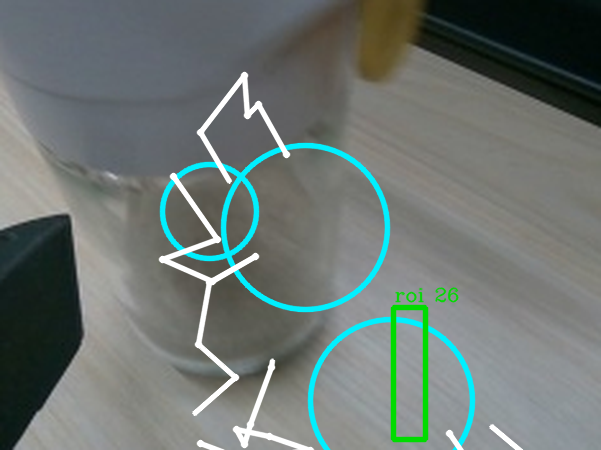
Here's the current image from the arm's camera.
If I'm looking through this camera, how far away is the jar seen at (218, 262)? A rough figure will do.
13 centimetres.
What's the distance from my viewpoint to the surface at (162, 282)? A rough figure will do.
14 centimetres.
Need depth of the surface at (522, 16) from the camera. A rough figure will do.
28 centimetres.
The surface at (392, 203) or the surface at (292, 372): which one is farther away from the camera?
The surface at (392, 203).
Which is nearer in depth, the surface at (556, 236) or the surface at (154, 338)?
The surface at (154, 338).
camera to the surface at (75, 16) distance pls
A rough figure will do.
9 centimetres.
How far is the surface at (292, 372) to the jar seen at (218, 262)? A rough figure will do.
6 centimetres.
